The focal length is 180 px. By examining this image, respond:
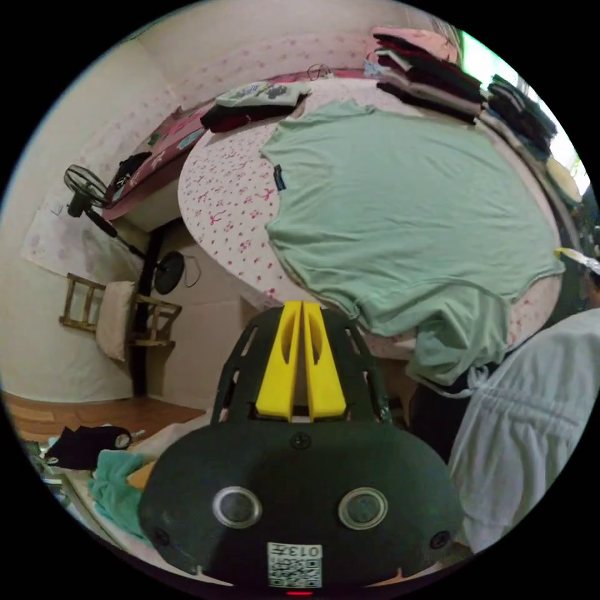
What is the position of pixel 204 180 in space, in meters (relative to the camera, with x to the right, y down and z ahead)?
(-0.238, -0.295, 0.320)

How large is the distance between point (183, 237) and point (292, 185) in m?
1.78

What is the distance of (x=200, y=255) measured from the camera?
54.14 inches

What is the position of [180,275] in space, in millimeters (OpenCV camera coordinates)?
(-1112, -260, 1352)

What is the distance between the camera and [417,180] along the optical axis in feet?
0.73

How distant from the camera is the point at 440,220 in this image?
0.20 metres

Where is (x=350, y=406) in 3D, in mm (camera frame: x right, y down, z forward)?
(19, 41, 61)

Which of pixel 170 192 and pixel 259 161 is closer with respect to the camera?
pixel 259 161

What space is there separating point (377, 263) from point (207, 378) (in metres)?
1.35

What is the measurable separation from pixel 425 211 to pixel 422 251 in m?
0.08

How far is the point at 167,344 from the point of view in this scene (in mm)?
1138

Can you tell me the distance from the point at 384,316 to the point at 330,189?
21.0cm

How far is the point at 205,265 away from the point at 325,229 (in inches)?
55.74

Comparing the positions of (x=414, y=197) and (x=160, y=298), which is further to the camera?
(x=160, y=298)

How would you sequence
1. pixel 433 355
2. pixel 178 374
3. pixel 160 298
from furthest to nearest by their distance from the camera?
pixel 160 298 > pixel 178 374 > pixel 433 355

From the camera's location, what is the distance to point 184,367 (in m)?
1.16

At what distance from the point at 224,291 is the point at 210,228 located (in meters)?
1.07

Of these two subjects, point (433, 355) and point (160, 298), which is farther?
point (160, 298)

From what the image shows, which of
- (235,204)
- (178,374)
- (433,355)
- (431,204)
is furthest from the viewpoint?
(178,374)

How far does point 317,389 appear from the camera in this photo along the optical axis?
0.07 m

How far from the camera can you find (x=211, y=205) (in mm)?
287

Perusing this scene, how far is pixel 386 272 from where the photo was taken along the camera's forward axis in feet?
0.66

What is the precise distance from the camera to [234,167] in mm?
309
